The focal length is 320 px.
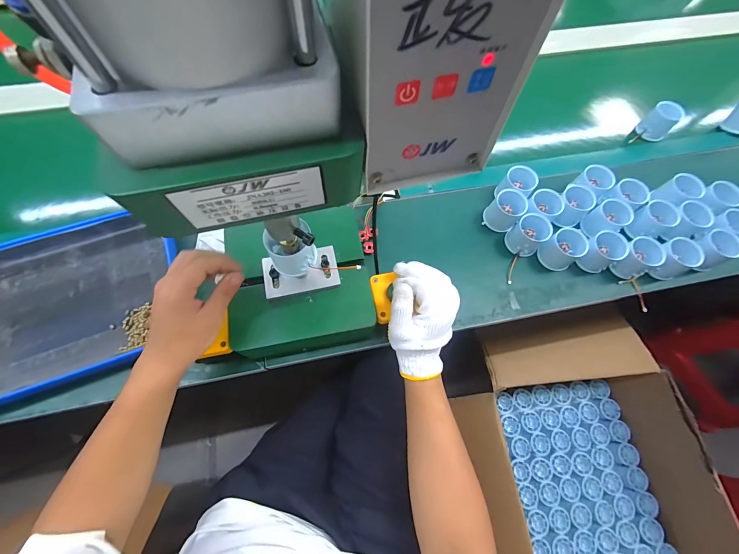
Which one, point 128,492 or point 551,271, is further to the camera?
point 551,271

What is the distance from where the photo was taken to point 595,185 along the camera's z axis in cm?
57.1

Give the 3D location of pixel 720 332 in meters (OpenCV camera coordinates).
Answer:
(1.199, 0.190, 1.113)

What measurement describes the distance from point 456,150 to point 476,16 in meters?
0.076

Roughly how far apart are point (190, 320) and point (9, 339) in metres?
0.353

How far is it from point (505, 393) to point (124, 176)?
1.000m

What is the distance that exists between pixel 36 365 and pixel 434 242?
640 mm

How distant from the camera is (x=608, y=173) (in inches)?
22.00

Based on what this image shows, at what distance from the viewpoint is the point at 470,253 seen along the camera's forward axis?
0.577m

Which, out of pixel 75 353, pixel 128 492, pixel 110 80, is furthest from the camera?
pixel 75 353

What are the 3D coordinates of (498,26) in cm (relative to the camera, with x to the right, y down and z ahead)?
(5.4, -10.5, 13.6)

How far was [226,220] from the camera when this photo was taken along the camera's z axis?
187 millimetres

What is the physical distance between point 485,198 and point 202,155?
53.1 centimetres

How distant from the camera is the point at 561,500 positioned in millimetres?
838

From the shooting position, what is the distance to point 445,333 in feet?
1.378

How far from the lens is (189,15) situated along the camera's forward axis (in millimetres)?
118

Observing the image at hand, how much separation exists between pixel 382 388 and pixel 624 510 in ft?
2.711

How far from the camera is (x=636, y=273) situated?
528mm

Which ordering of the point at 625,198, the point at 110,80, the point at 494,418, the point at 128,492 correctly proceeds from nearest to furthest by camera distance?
the point at 110,80
the point at 128,492
the point at 625,198
the point at 494,418

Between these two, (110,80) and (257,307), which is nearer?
(110,80)

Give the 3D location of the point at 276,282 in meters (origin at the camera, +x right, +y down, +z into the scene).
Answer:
(-0.125, 0.008, 0.427)

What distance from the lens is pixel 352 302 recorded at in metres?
0.429

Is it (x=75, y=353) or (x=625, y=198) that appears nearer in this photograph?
(x=75, y=353)
